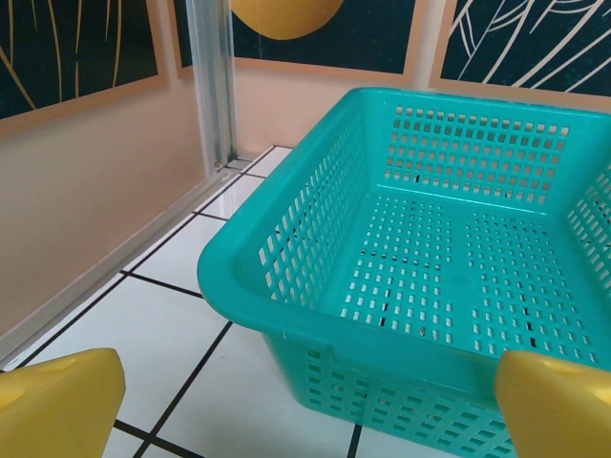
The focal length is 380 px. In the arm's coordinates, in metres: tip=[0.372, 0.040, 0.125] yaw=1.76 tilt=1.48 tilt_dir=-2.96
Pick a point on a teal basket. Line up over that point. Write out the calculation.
Teal basket: at (427, 238)
Spot straight below the gripper: below the picture
Gap right in the picture ≈ 0.117 m
Gap up in the picture ≈ 0.233 m
Picture right, in the arm's axes = (cos(yaw), sin(yaw)) = (cos(1.76), sin(1.76)) = (-0.188, 0.982)
Picture up, in the arm's axes = (-sin(yaw), cos(yaw)) = (-0.982, -0.188)
Move = gap right × picture right + gap up × picture up = 0.117 × (-0.188, 0.982) + 0.233 × (-0.982, -0.188) = (-0.251, 0.071) m
Goal = tip + move = (0.372, 0.040) + (-0.251, 0.071) = (0.121, 0.111) m
Distance to move = √((-0.251)² + 0.071²) = 0.261 m
Already lined up (within 0.02 m)? 0.261 ≥ 0.02, so no
